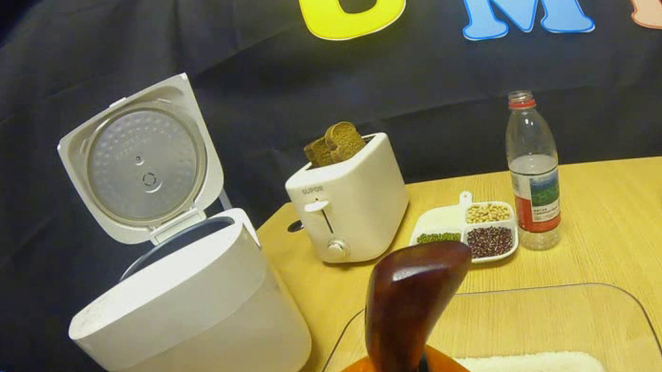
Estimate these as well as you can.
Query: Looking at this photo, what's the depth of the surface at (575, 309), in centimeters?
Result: I'd say 22 cm.
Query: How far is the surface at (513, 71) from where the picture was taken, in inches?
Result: The depth is 24 in.
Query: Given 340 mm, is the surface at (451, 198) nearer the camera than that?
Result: nope
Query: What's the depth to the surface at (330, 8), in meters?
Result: About 0.72 m from the camera.
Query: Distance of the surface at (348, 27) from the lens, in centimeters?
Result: Roughly 73 cm from the viewpoint.
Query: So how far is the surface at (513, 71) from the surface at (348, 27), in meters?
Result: 0.44 m
